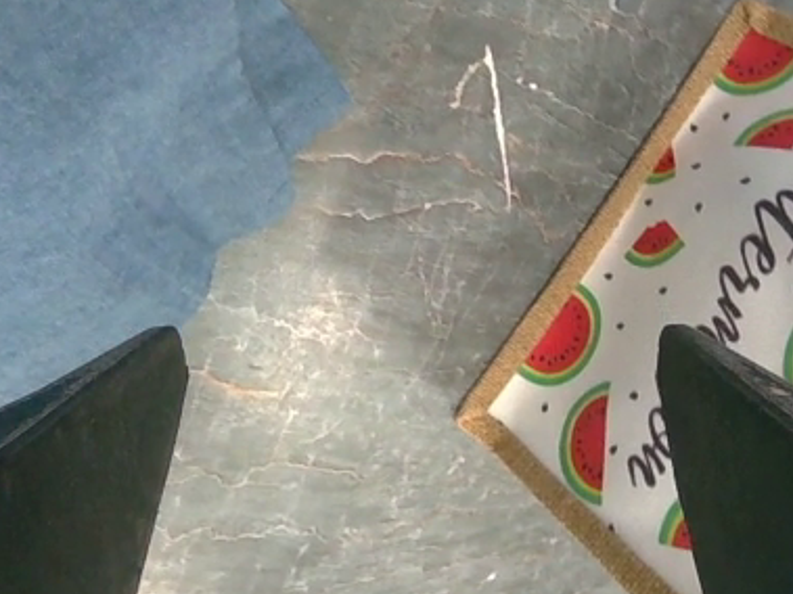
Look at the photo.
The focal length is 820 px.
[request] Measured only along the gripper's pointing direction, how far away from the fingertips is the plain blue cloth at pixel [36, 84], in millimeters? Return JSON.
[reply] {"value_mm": 60}
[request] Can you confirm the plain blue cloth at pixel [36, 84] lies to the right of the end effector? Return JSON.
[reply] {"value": false}
